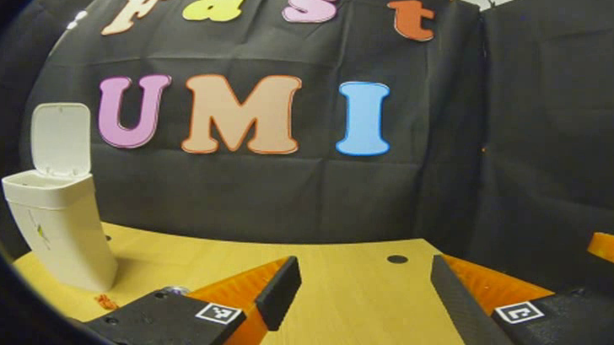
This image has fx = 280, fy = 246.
Operator: How far apart, point to point, are the spot at 462,109 and the worktop near 352,335, in millimetres?
Robot: 855 millimeters
Operator: Need the closer of the spot at 271,38 and the worktop near 352,335 to the camera.
Robot: the worktop near 352,335
Operator: Could you check if the spot at 462,109 is closer to the camera than 2000 millimeters?
Robot: yes
Operator: Compute the depth of the spot at 347,157 in camera coordinates. (Unit: millimetres)
Robot: 783 millimeters
Operator: Tell me how far into the scene the spot at 301,223 sits, measured from the camera. (Unit: millimetres)
Robot: 801 millimeters
